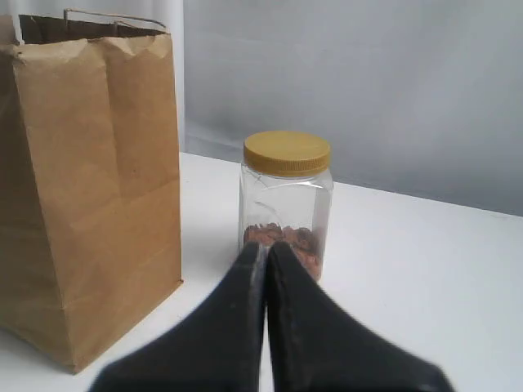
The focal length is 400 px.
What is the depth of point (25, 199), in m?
0.284
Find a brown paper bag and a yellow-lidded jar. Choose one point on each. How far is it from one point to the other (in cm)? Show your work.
Brown paper bag: pixel (90, 189), depth ≈ 31.0 cm
Yellow-lidded jar: pixel (285, 204), depth ≈ 41.2 cm
Offset across the image ≈ 15.7 cm
Depth offset = 41.2 - 31.0 = 10.2 cm
Straight-line distance = √(offset across the image² + depth offset²) = √(15.7² + 10.2²) = 18.7 cm
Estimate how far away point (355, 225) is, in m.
0.594
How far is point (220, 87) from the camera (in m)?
0.925
